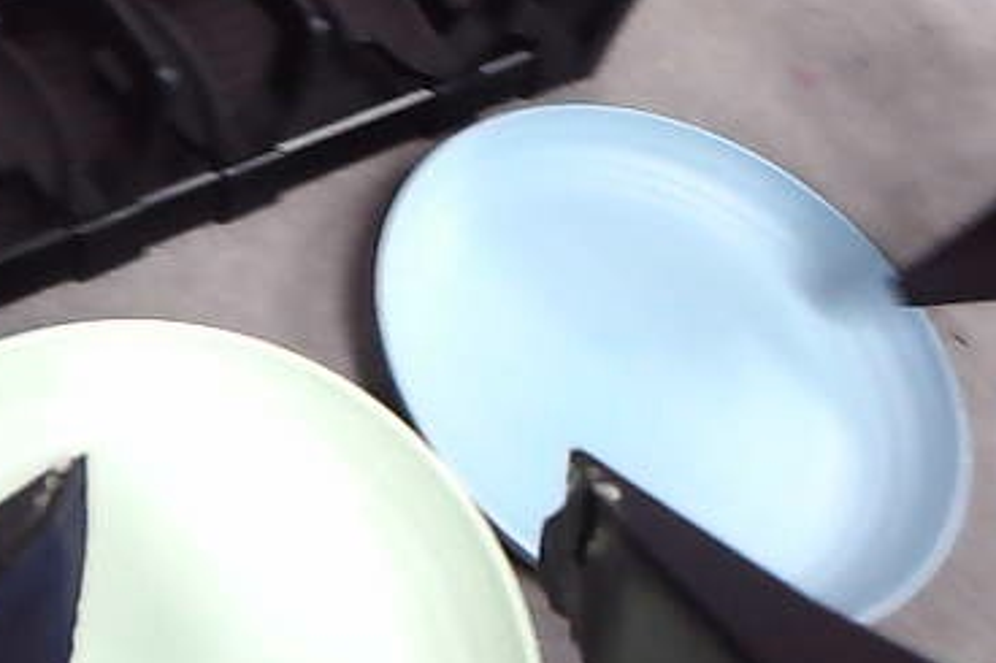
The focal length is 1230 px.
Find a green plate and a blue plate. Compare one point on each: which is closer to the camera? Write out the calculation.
Green plate: pixel (255, 596), depth ≈ 33.6 cm
Blue plate: pixel (672, 342), depth ≈ 42.6 cm
Compare the depths: 33.6 < 42.6
Closer to the camera: green plate
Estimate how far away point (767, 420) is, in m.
0.416
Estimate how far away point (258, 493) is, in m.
0.353
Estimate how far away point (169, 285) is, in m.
0.395
